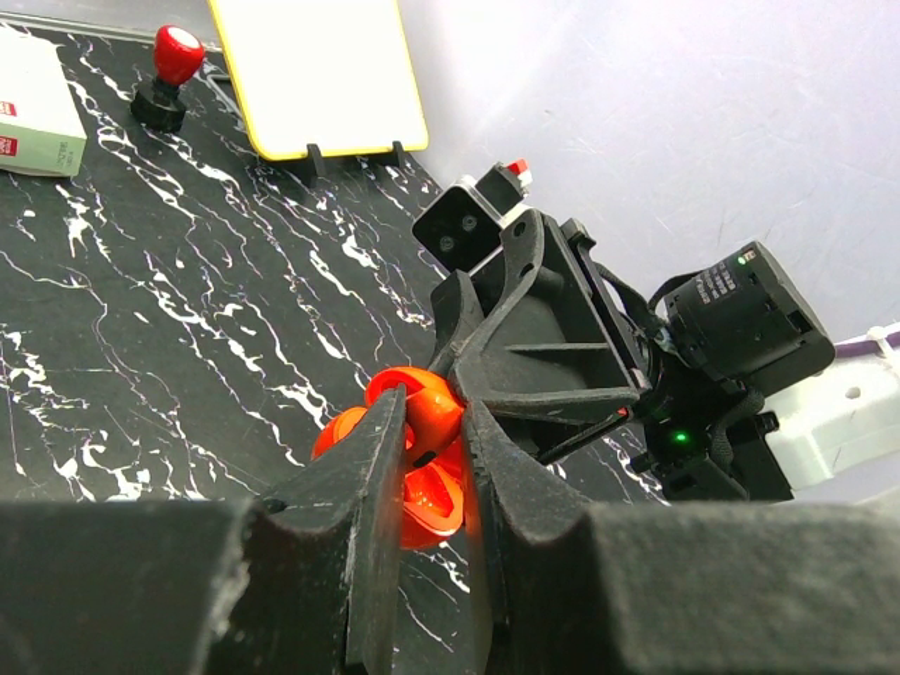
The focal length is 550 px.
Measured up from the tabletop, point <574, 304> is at 8.1 in.
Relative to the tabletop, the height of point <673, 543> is 10.9 in.
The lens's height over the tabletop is 11.6 in.
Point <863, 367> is 9.9 in above the tabletop.
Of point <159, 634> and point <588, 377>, point <588, 377> is lower.
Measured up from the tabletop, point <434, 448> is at 7.2 in.
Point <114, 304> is 0.0 in above the tabletop.
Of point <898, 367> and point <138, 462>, point <138, 462> is lower.
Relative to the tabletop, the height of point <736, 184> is 9.4 in.
